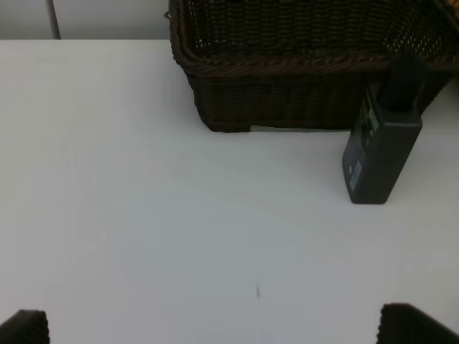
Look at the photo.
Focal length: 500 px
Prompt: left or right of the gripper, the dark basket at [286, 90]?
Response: Right

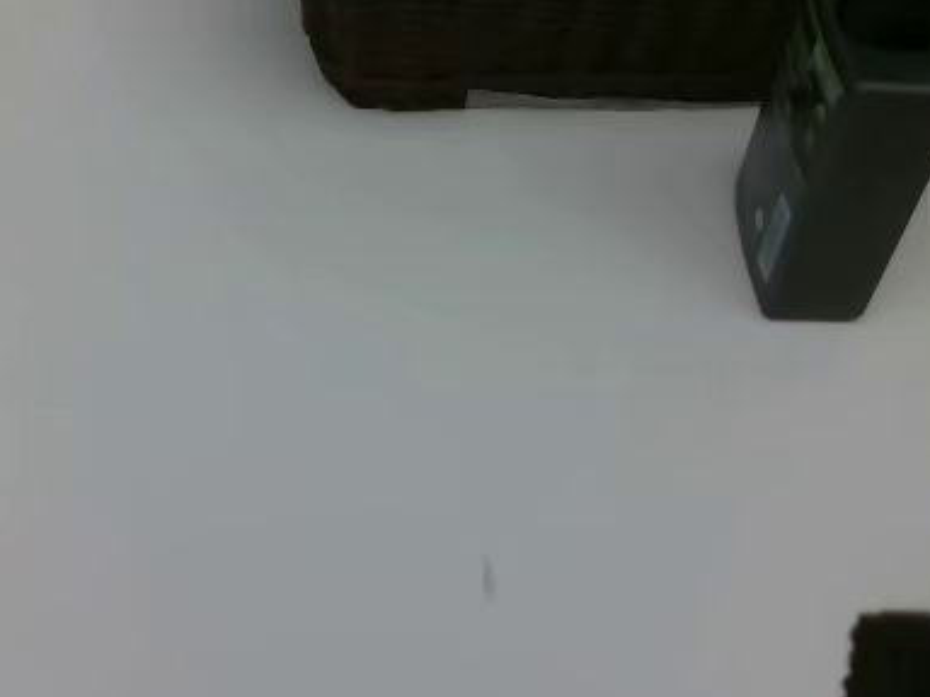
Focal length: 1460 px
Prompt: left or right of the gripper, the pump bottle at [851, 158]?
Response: Right

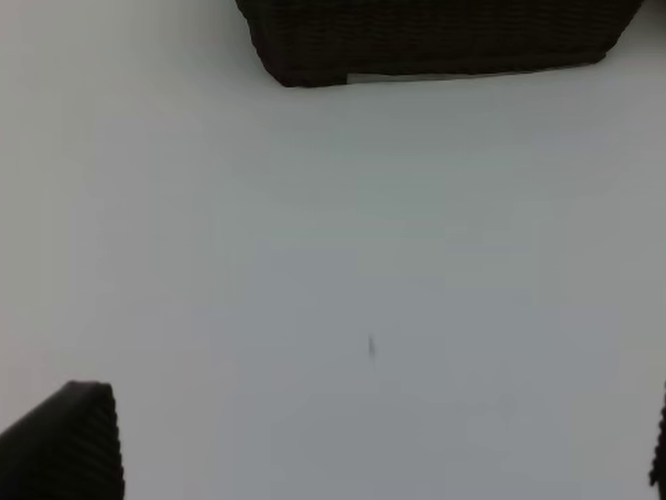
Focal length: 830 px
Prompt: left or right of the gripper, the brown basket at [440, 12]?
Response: Right

